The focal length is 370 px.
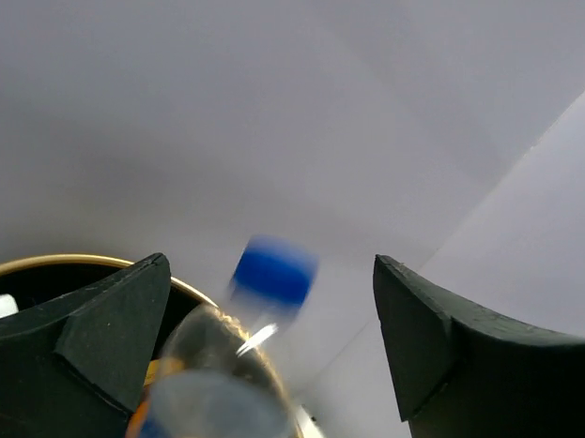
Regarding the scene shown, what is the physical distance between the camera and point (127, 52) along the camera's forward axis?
0.655ft

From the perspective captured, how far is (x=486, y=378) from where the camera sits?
65mm

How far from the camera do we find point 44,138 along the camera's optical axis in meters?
0.20

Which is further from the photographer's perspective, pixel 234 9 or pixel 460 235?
pixel 460 235

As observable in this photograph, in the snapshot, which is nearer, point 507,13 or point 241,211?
point 241,211

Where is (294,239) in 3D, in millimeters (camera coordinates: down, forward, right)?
(23, 404, 2)

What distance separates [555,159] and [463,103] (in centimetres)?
28.7

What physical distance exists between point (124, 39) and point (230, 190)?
13.9cm

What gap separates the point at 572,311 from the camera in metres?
0.54

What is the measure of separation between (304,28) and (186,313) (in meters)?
0.23

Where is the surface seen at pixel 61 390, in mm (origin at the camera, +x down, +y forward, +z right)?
(37, 78, -50)

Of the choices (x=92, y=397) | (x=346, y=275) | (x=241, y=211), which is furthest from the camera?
(x=346, y=275)

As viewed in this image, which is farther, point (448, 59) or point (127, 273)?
point (448, 59)

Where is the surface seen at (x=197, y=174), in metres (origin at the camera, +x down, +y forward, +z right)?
(-0.033, 0.278, -0.072)

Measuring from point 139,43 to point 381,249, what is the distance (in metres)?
0.43

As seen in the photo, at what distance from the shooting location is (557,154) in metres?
0.59

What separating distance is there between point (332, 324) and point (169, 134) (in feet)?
1.54

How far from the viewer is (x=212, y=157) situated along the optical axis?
0.905 feet

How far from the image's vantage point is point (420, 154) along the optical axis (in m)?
0.43

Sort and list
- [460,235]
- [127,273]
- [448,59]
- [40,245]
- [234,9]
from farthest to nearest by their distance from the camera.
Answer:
[460,235] > [448,59] > [40,245] > [234,9] > [127,273]

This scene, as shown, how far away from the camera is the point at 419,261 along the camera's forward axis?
0.66 metres

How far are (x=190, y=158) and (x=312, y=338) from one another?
0.43 m

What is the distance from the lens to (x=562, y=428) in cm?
5.3
